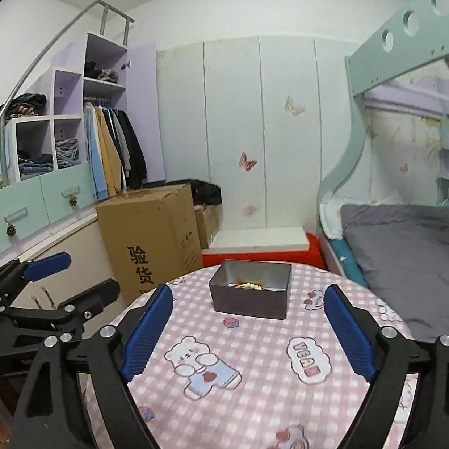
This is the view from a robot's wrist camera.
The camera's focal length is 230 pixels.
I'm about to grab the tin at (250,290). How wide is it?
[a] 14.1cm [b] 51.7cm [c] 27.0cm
a
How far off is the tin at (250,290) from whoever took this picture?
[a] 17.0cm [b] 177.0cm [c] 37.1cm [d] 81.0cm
c
